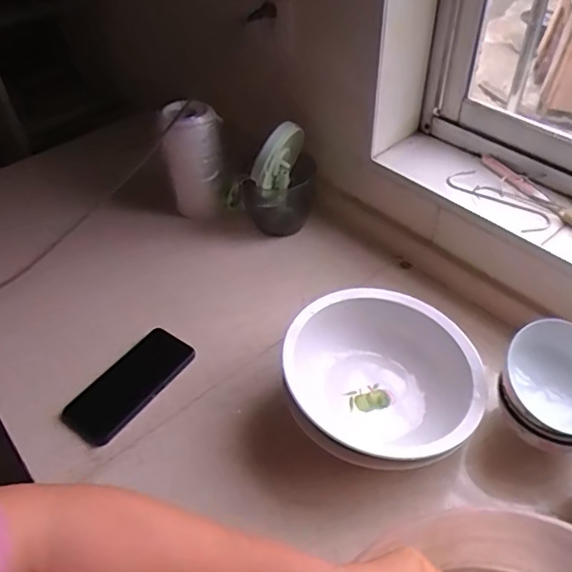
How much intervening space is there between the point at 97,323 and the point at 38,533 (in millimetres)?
518

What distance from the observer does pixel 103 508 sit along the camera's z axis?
1.125 feet

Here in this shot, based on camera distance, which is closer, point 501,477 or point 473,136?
point 501,477

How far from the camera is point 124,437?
649 millimetres

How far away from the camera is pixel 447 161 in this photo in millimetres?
814

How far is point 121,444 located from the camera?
64.3 centimetres

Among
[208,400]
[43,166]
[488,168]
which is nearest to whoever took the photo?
[208,400]

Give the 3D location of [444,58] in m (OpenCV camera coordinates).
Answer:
(0.237, -0.340, 0.796)

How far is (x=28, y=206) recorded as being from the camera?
0.918m

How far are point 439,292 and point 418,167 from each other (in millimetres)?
196

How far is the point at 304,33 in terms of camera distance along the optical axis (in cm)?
90.6

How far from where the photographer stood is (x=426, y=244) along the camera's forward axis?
0.842 m

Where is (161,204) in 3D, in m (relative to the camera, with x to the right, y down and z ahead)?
(-0.223, -0.144, 0.949)

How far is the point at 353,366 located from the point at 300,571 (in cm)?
32.9

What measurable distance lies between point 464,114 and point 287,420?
546mm

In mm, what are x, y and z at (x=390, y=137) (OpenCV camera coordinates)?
(163, -233, 835)

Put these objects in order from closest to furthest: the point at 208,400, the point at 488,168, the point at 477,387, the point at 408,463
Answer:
1. the point at 408,463
2. the point at 477,387
3. the point at 208,400
4. the point at 488,168

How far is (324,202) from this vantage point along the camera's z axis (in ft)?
2.944

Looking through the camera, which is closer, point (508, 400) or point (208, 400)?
point (508, 400)

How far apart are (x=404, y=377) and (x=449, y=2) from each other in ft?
1.730

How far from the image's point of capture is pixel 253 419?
66.4 centimetres

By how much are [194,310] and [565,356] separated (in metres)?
0.533

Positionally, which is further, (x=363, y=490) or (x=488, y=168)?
(x=488, y=168)
